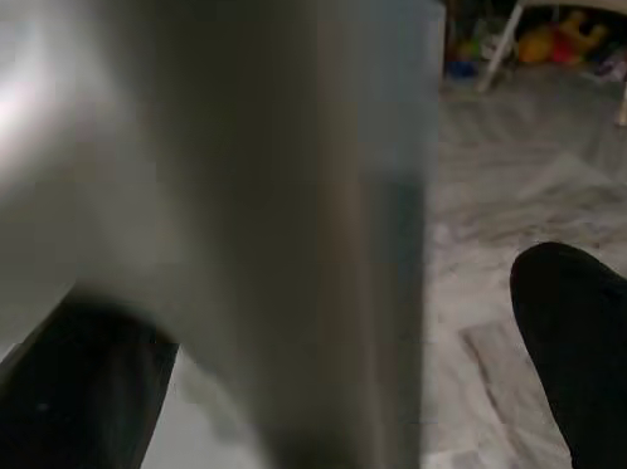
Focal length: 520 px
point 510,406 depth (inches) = 36
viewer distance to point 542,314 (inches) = 4
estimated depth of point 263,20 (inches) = 4
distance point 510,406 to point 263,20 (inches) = 38
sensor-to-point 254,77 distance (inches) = 4
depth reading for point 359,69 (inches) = 4
